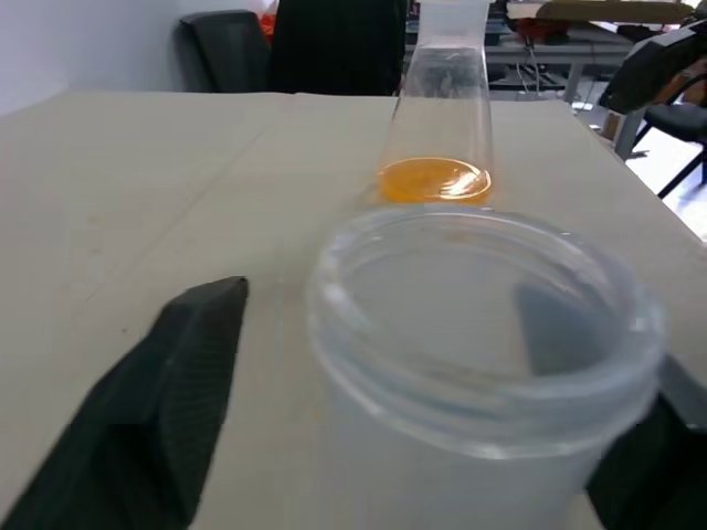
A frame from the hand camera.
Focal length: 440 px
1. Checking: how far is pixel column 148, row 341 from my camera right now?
The estimated depth of pixel column 148, row 341 from the camera is 6.6 cm.
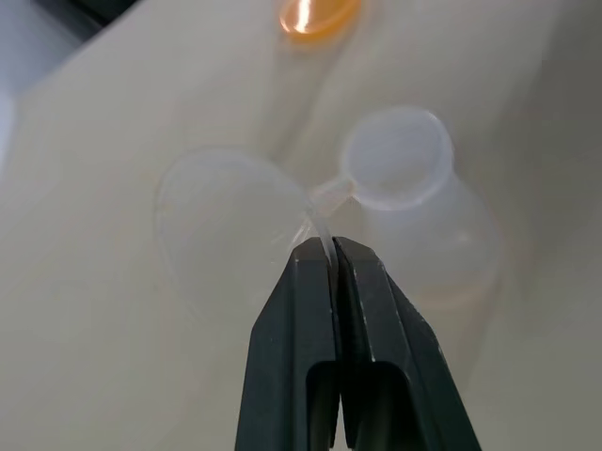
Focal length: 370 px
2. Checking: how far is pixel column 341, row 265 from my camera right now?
The estimated depth of pixel column 341, row 265 from the camera is 7.9 cm.
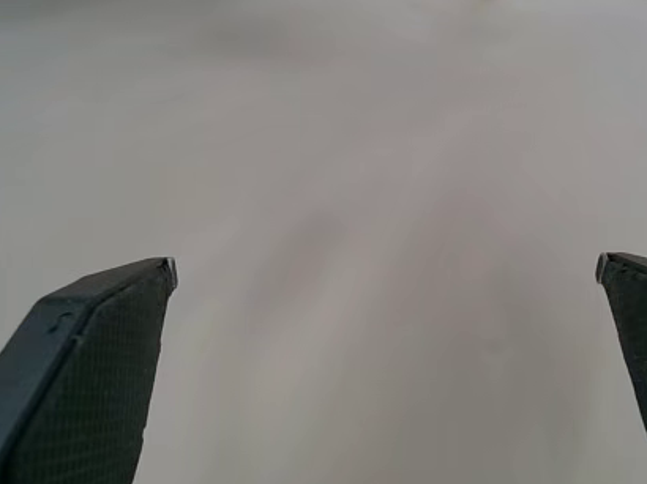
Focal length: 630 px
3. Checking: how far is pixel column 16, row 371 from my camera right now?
The estimated depth of pixel column 16, row 371 from the camera is 6.6 cm.
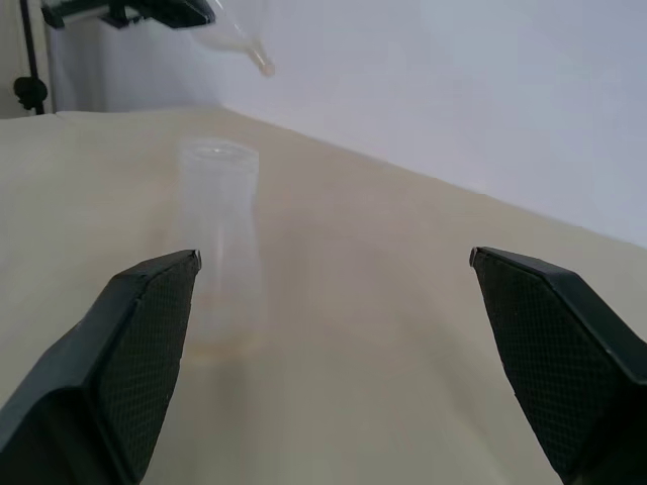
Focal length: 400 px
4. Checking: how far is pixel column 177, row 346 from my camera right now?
The estimated depth of pixel column 177, row 346 from the camera is 8.6 cm.
